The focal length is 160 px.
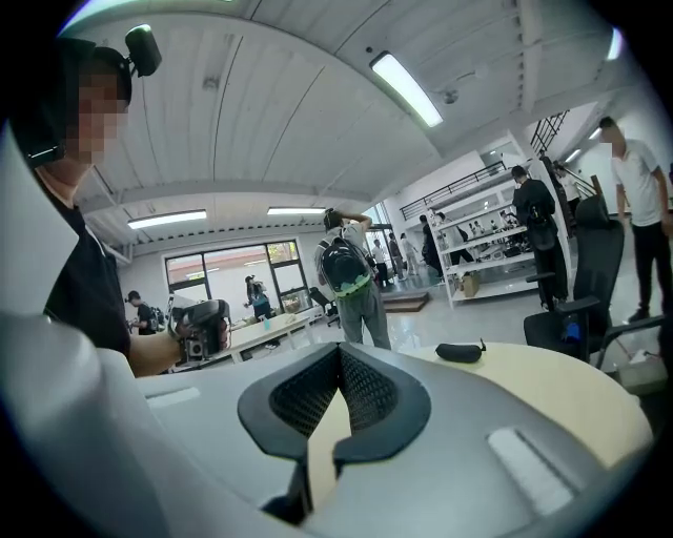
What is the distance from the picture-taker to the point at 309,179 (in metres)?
2.602

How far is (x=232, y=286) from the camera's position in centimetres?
361.1

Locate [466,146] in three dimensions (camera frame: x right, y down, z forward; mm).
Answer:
(2384, -2203, 2019)

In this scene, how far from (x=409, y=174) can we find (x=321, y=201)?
2064mm

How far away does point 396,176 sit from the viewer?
3148 millimetres

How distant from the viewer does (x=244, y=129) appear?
4.068ft

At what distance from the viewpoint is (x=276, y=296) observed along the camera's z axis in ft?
14.031

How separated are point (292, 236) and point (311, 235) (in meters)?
0.608

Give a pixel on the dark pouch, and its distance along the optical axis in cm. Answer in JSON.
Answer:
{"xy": [459, 352], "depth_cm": 43.7}

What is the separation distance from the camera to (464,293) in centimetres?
236.8

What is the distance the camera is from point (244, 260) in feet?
12.791

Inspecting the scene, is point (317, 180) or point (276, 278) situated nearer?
point (317, 180)

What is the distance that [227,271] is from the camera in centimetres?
358.6

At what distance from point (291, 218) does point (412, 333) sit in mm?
3827

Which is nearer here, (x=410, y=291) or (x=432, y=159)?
(x=432, y=159)

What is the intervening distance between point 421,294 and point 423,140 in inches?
118.95

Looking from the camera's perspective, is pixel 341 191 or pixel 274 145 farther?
pixel 341 191

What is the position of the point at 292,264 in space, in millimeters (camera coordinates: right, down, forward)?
(-1366, -34, 4736)
